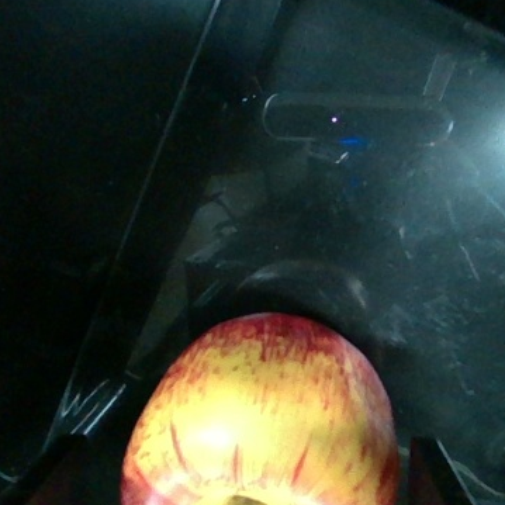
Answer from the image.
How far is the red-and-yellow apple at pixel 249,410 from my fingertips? 57 mm
